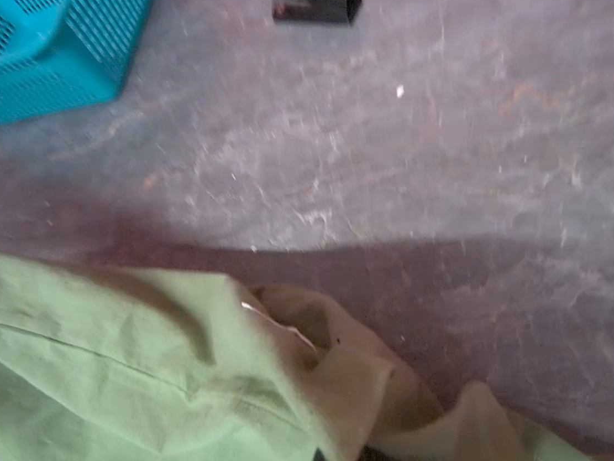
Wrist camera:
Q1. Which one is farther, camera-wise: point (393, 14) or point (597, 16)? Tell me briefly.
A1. It's point (393, 14).

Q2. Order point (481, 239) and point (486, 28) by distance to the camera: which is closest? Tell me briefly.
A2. Point (481, 239) sits closer.

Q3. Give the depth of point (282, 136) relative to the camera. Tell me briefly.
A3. Its depth is about 14 inches.

